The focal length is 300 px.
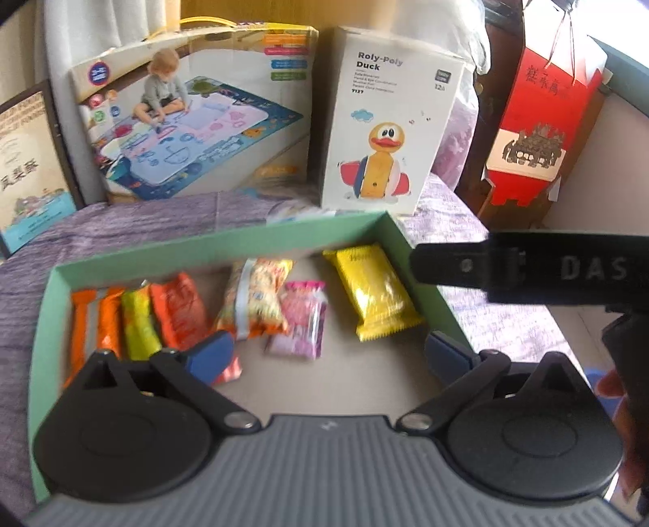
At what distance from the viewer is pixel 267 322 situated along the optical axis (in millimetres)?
231

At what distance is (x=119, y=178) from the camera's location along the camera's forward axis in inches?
13.28

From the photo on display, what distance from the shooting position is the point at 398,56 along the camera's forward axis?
24.9 centimetres

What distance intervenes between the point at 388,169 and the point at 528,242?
0.295m

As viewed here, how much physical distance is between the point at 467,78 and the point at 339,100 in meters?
0.330

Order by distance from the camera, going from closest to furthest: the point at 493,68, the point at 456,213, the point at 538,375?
the point at 538,375 < the point at 456,213 < the point at 493,68

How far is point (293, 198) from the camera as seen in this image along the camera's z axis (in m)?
0.411

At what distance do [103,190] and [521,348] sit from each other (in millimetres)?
600

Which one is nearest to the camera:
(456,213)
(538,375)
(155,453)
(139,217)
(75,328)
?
(155,453)

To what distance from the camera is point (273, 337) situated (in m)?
0.259

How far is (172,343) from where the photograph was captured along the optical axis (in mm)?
235

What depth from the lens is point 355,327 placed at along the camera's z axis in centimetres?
28.3

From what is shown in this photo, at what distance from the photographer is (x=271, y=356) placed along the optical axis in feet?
0.832

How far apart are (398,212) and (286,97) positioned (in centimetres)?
21.8

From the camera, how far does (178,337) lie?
0.243 meters

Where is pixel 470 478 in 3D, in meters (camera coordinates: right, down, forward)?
(0.027, 0.041, 0.040)

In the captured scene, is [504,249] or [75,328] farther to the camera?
[75,328]

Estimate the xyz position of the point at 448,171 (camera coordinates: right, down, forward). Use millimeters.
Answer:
(242, -175, 550)

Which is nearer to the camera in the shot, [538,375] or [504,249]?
[538,375]

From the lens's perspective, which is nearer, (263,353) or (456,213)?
(263,353)

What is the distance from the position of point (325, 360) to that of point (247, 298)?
89 mm

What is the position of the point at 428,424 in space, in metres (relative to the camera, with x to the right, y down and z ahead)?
(0.023, 0.037, 0.058)

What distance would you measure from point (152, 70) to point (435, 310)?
0.399 metres
